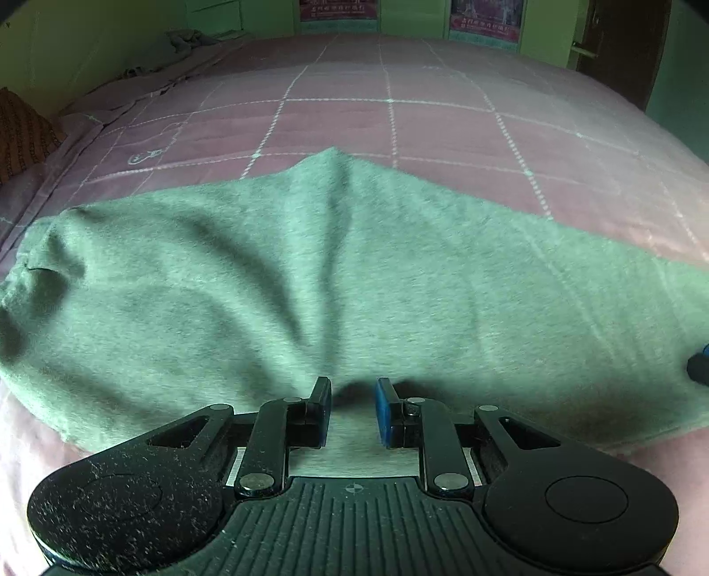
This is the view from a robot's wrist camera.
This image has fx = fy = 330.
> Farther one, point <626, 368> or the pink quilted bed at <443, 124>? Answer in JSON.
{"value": "pink quilted bed at <443, 124>"}
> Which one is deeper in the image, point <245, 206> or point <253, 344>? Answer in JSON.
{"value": "point <245, 206>"}
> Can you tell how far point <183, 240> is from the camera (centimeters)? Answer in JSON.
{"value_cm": 21.7}
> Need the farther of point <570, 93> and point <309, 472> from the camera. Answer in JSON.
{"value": "point <570, 93>"}
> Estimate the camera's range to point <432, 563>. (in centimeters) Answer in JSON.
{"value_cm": 4.0}
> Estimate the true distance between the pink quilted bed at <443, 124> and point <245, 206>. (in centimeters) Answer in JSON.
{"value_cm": 27.5}
